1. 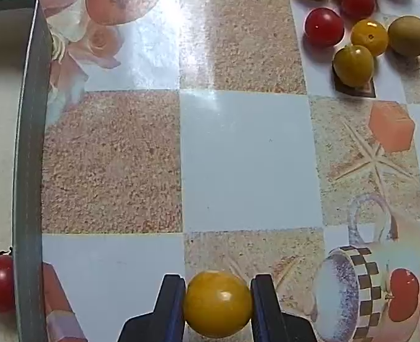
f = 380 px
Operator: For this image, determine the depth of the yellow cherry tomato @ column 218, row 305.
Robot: 108 mm
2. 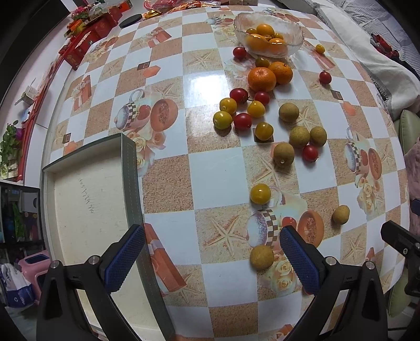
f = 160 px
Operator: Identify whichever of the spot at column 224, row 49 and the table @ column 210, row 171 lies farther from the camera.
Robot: The spot at column 224, row 49
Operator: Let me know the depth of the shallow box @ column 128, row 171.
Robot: 171 mm
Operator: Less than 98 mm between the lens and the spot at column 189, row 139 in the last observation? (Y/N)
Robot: N
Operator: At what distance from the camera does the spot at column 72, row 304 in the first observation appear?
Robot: 144 mm
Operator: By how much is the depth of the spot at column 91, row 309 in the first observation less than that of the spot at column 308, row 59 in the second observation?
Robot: 57 mm
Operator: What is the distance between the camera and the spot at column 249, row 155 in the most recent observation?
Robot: 185 mm
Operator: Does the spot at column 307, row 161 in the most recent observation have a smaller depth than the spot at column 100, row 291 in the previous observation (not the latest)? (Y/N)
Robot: N
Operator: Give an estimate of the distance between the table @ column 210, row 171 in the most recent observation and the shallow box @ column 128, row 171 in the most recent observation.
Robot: 96 mm
